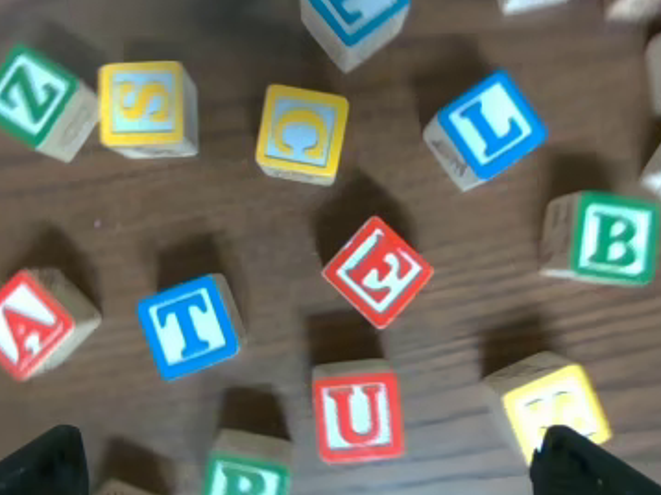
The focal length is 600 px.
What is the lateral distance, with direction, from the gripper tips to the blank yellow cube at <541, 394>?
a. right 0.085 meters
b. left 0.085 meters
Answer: a
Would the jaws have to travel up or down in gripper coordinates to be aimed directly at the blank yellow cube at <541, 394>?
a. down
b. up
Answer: a
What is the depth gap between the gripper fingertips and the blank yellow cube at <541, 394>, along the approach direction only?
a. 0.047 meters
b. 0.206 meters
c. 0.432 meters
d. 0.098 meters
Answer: d
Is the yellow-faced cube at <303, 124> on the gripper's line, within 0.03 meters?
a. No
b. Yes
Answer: b
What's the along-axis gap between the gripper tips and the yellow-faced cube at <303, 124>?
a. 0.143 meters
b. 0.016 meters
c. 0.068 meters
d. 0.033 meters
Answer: a
